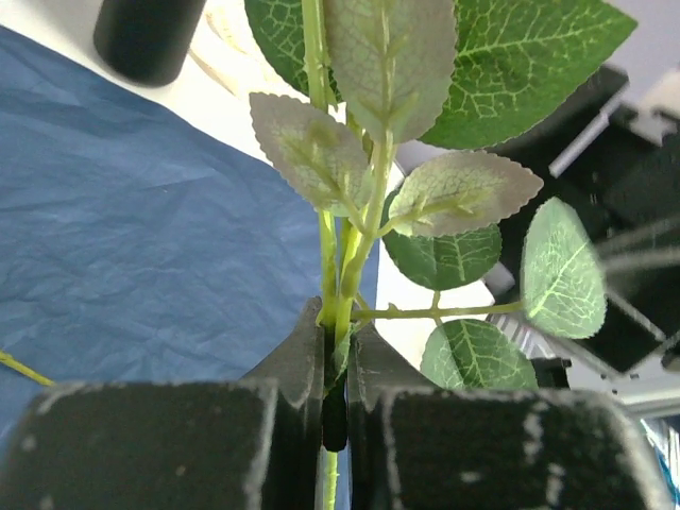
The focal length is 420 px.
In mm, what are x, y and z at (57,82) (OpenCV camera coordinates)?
(-296, -182, 425)

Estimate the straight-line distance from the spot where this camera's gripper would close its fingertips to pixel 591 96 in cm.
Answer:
15.7

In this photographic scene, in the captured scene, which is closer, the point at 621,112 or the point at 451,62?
the point at 451,62

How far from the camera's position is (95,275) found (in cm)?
36.5

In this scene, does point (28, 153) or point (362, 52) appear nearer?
point (362, 52)

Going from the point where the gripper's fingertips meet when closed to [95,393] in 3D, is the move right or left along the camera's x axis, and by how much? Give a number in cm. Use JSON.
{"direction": "left", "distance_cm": 1.9}

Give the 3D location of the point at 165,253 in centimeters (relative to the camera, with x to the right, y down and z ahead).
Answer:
(-18.0, -0.5, 41.6)

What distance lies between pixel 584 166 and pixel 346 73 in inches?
6.54

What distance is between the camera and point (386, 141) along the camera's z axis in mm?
90

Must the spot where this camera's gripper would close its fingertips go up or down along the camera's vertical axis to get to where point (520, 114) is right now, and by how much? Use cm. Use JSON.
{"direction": "up", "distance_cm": 5.1}

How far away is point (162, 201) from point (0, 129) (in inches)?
5.75

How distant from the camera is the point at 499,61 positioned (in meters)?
0.093

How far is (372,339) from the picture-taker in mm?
104

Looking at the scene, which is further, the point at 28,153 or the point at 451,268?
the point at 28,153

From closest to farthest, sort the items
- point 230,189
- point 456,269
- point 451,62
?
point 451,62 < point 456,269 < point 230,189

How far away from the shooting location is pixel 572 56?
0.295ft

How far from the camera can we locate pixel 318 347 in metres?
0.098

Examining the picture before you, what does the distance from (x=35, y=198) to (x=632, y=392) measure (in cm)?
63.0

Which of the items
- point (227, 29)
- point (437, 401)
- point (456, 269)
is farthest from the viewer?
point (227, 29)

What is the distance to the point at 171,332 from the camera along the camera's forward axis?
1.261 ft

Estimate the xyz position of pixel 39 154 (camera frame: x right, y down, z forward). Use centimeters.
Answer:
(-28.2, -9.6, 38.2)

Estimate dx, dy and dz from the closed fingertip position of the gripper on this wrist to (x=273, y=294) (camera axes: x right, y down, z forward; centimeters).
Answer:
(-7.8, 2.4, 32.2)

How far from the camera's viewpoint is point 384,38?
82 millimetres

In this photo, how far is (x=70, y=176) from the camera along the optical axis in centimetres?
39.1

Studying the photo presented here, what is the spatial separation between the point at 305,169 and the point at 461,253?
0.241ft

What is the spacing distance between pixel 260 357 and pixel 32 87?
0.350 meters
